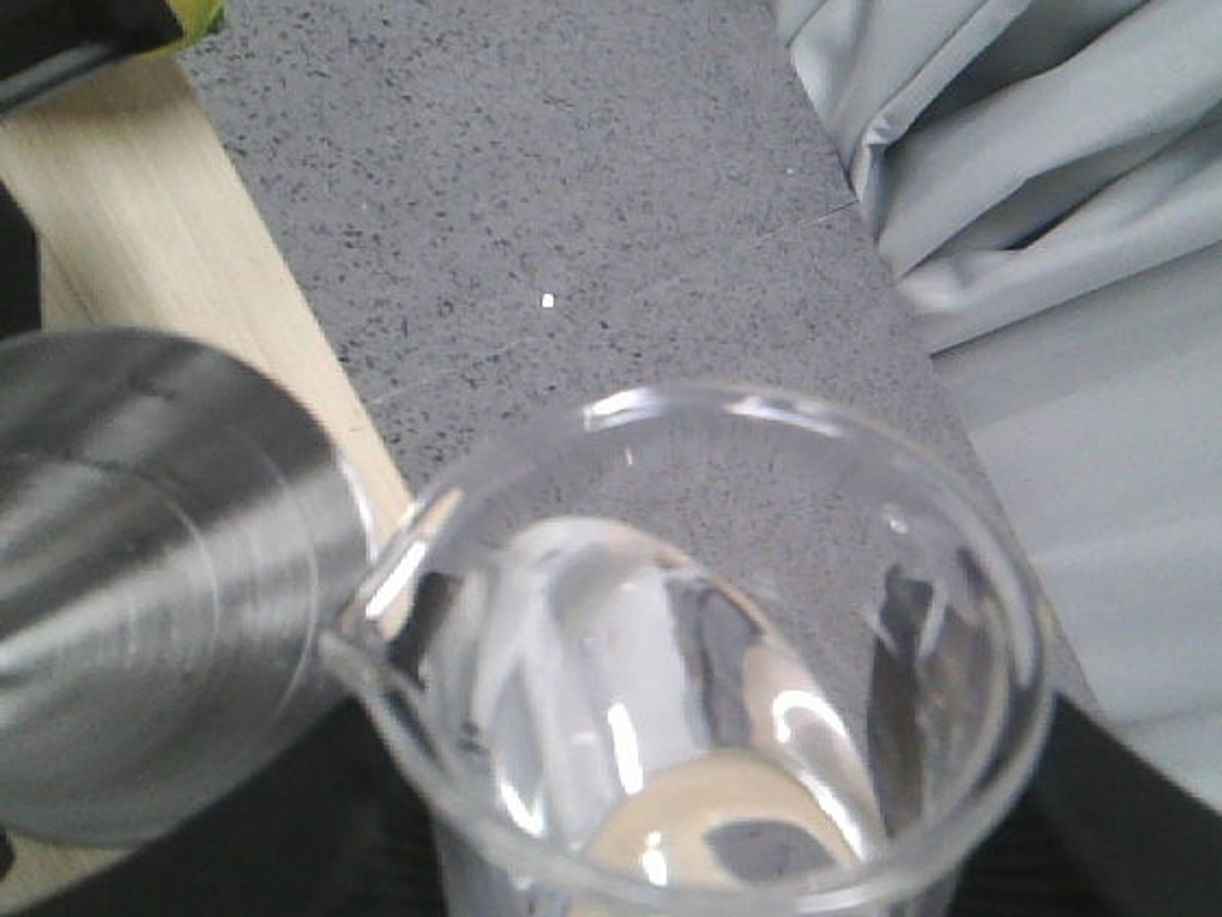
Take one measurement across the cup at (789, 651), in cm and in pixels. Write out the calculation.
Actual size ≈ 6.1 cm
Opposite edges: (323, 651), (1044, 651)
Size in the image = 1044 - 323 = 721 px
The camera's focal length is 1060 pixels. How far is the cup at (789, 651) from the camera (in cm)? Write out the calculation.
Depth = focal length * actual size / size in the image = 1060 * 6.1 / 721 = 9.0 cm
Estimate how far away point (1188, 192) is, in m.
0.44
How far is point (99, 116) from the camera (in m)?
0.23
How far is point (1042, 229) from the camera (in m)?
0.50
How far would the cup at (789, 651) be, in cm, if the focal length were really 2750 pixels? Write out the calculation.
Depth = focal length * actual size / size in the image = 2750 * 6.1 / 721 = 23.3 cm
